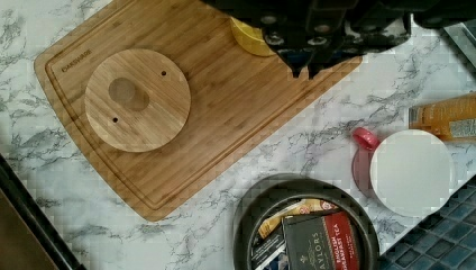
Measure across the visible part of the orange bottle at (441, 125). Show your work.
True size ≈ 5.2 cm
Edge pixels: (441, 100), (441, 140)
Size in the image = 140 - 100 = 40 px
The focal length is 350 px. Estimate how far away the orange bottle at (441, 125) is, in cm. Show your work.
Depth = focal length × true size / size in the image = 350 × 5.2 / 40 = 45.5 cm
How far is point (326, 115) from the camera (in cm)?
52.4
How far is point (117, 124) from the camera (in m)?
0.471
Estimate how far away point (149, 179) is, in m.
0.492
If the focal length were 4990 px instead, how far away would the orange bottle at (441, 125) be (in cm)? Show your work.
Depth = focal length × true size / size in the image = 4990 × 5.2 / 40 = 648.7 cm
